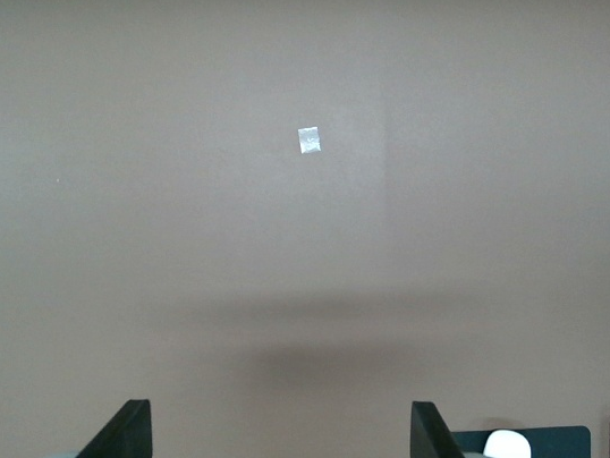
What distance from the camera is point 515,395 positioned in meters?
0.545

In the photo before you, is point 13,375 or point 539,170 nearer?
point 539,170

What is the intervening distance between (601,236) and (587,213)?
3.3cm

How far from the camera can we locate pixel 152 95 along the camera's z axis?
550mm

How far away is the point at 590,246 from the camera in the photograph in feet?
1.740

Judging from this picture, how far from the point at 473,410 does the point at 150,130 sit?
54.1cm

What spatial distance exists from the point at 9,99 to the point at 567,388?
0.795 meters

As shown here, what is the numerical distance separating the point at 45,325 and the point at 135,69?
1.155ft

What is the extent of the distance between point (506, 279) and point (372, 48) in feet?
1.070

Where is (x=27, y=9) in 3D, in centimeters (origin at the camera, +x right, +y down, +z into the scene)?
(-34.2, -27.0, 55.2)

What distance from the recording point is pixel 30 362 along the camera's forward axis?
58.0 cm

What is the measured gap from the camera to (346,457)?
56.2 centimetres

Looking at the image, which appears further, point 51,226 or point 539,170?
point 51,226

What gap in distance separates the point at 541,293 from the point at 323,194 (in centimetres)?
29.7

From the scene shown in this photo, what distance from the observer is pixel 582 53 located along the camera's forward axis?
0.518 meters

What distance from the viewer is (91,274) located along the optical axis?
568 mm

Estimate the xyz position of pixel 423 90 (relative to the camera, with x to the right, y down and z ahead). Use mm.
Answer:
(142, -167, 531)

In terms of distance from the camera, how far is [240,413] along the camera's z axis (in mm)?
567

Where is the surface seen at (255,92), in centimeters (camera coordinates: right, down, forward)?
(-6.0, -16.6, 54.3)

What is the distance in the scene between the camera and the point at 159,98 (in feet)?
1.804

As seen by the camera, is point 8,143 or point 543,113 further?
point 8,143
